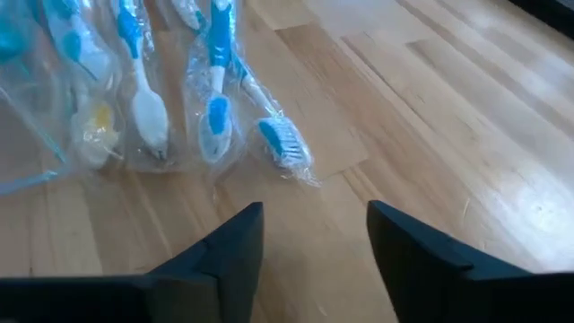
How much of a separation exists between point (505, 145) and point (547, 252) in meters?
0.064

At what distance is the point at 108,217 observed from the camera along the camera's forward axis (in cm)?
10.9

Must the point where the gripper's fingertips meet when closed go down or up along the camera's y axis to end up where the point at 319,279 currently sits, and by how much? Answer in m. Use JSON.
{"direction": "down", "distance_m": 0.025}

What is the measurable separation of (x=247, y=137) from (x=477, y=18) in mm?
258

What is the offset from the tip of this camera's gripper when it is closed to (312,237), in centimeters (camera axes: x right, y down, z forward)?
(-0.2, 1.2, 0.8)

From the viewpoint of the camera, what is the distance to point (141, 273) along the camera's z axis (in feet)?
0.329

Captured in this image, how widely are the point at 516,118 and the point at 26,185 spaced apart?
25.9 cm

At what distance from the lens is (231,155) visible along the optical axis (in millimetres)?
135

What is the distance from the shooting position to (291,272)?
108 mm

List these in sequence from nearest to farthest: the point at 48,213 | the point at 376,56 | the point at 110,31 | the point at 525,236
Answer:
the point at 48,213
the point at 525,236
the point at 110,31
the point at 376,56

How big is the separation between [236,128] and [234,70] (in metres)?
0.034

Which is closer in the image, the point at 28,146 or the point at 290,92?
the point at 28,146

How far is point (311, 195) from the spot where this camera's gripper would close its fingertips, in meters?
0.020

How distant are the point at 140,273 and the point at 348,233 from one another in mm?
79

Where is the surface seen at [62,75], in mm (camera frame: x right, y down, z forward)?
(-109, -40, 136)

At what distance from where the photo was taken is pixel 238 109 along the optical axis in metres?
0.150

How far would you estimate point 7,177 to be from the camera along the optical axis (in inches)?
4.41

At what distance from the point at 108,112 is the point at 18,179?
0.042 m

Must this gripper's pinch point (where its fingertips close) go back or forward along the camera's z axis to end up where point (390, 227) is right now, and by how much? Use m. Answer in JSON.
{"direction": "back", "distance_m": 0.024}

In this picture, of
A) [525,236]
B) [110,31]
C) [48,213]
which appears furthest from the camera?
[110,31]

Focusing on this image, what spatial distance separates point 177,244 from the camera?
0.354 ft

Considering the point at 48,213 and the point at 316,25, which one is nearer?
the point at 48,213

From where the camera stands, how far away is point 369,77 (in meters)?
0.186

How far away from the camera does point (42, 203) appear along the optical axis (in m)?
0.109

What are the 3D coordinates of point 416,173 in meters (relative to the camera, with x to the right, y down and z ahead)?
(0.062, 0.006, 0.145)

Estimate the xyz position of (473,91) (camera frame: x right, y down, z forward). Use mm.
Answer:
(123, -48, 196)

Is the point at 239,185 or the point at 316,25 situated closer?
the point at 239,185
